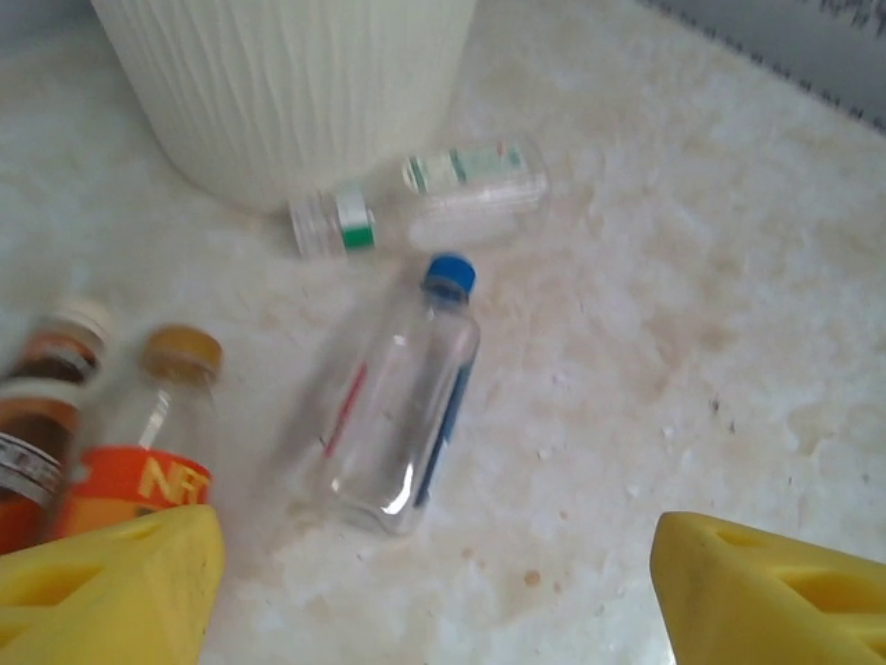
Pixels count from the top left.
Someone faces the lens and wants the white-capped bottle seen at 468,194. Starting from the orange-labelled bottle seen at 148,463, which way should they reach, their left or right?
=> left
If the image were rotated 180 degrees, which side of the white-capped bottle seen at 468,194 would the orange-labelled bottle seen at 148,463 be on, left or right?
=> right
If your eyes travel down the frame, which of the white-capped bottle seen at 468,194 or the blue-capped bottle seen at 385,439 is the final one they meet?
=> the blue-capped bottle
If you slide a card upward over the picture from the bottom, which of the white-capped bottle seen at 468,194 or the blue-capped bottle seen at 385,439 disappears sooner?
=> the blue-capped bottle
